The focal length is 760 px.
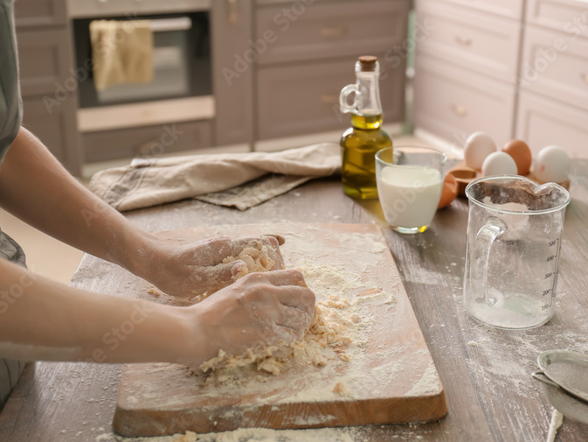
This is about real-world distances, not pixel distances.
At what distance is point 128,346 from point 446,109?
3212 mm

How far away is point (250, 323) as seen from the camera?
0.77 m

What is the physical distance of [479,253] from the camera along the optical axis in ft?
2.99

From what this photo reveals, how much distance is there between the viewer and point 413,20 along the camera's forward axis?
391 cm

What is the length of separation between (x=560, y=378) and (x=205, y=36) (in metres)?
2.85

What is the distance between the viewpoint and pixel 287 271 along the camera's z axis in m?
0.84

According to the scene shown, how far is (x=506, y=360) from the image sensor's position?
2.72ft

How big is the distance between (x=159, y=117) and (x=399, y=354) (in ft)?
9.05

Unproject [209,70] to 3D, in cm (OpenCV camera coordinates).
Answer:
(-38, -68, 343)

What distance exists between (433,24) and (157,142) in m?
1.43

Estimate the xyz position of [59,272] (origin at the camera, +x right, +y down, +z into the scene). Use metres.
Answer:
(-0.79, 0.17, 2.61)

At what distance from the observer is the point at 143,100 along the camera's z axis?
3.37 meters

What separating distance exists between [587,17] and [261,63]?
144 cm

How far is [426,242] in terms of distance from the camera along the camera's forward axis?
113 cm

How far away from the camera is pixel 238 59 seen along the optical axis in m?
3.45

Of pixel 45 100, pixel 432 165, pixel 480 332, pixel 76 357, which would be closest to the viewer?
pixel 76 357

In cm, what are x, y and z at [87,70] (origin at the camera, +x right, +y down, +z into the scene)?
(-86, -63, 321)

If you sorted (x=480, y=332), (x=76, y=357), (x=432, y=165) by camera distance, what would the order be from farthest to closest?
(x=432, y=165)
(x=480, y=332)
(x=76, y=357)

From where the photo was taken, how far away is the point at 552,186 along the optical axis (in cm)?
94

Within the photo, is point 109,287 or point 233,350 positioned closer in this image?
point 233,350

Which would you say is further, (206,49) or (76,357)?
(206,49)

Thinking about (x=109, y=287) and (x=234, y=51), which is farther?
(x=234, y=51)

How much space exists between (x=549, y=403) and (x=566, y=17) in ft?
8.07
